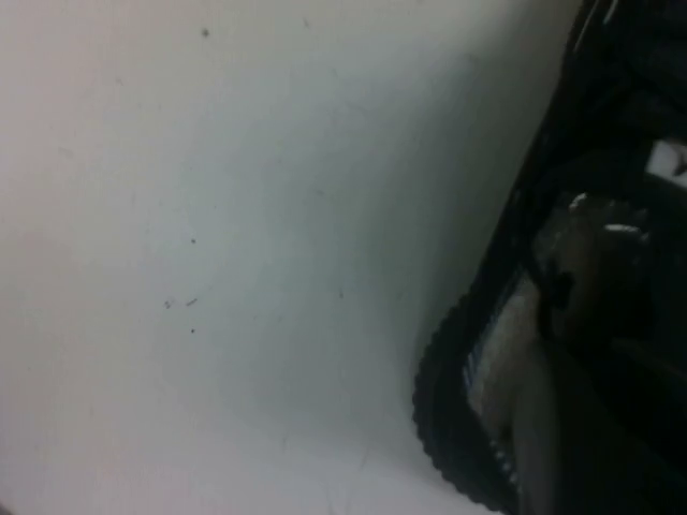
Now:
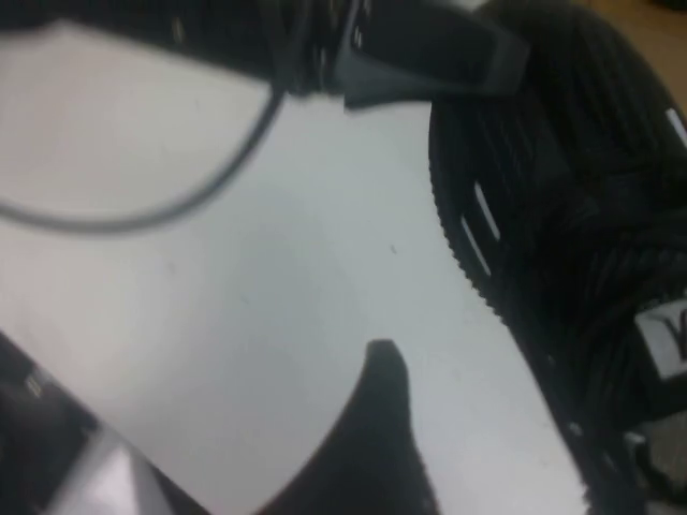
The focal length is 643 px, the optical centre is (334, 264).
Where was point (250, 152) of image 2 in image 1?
out of view
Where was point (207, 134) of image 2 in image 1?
out of view
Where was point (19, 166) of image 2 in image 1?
out of view
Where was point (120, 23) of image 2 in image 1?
moved
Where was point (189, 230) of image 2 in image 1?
out of view
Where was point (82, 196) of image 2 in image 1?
out of view
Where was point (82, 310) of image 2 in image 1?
out of view
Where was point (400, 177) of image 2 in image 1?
out of view
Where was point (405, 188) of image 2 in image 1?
out of view
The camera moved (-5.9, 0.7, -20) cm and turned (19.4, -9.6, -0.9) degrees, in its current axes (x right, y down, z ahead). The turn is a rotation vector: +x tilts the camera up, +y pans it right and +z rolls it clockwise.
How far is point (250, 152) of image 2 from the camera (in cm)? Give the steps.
In image 1: out of view, so can't triangulate
Estimated depth ≈ 61.2 cm
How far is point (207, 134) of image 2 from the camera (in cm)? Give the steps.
In image 1: out of view, so can't triangulate
Estimated depth ≈ 63.8 cm
